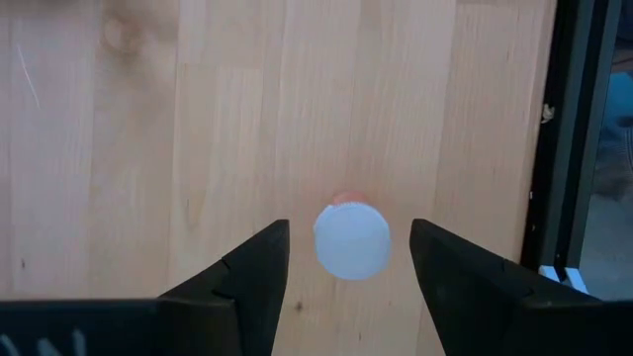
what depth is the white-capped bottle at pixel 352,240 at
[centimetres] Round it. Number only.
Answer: 11
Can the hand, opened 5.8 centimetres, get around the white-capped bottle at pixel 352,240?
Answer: yes
